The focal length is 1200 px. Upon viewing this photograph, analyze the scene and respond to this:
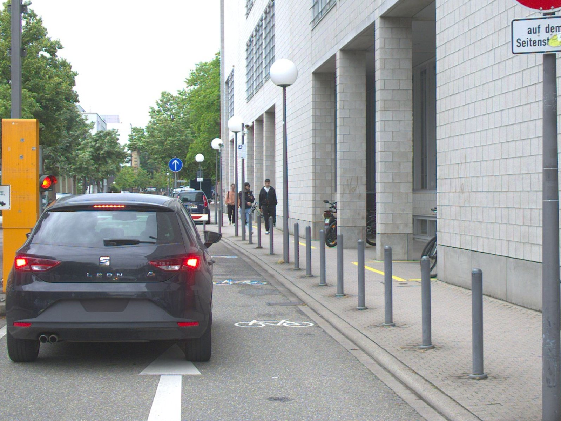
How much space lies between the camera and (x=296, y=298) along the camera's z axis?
16729 millimetres

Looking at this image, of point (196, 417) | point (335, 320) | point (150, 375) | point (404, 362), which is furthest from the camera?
point (335, 320)

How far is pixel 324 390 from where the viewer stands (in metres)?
9.20

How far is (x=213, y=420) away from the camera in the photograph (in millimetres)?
7863

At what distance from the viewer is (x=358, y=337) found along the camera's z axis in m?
12.2

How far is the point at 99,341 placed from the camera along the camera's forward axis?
9497 mm

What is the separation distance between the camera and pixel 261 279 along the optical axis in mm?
19980

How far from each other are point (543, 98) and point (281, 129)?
36901mm

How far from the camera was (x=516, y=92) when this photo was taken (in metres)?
14.8

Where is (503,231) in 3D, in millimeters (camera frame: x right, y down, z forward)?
(2825, 263, 15275)

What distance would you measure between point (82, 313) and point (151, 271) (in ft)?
2.09

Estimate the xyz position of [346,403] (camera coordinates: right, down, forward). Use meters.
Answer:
(0.47, 1.37, 8.61)

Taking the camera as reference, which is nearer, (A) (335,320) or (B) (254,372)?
(B) (254,372)

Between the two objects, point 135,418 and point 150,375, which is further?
point 150,375

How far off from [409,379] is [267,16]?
45.4m

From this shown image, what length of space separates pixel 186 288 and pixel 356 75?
773 inches

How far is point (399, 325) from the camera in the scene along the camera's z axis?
1267cm

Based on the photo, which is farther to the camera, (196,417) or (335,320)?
(335,320)

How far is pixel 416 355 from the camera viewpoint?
10.8m

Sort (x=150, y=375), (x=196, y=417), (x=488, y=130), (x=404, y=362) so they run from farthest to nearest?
(x=488, y=130), (x=404, y=362), (x=150, y=375), (x=196, y=417)

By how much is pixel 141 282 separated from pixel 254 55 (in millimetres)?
53929

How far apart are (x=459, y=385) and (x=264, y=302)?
722cm

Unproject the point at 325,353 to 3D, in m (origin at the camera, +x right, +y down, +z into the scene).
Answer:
(0.42, 1.31, 11.16)
